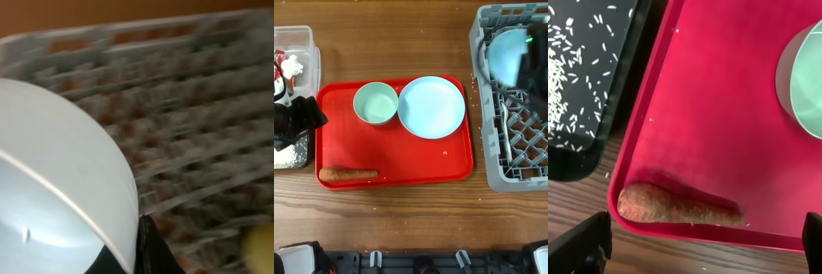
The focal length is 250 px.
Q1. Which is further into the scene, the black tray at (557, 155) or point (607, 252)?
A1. the black tray at (557, 155)

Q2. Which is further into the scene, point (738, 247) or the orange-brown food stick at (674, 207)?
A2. point (738, 247)

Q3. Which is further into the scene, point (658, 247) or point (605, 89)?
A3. point (658, 247)

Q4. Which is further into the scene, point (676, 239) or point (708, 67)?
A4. point (676, 239)

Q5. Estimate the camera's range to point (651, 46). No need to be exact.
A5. 22 centimetres

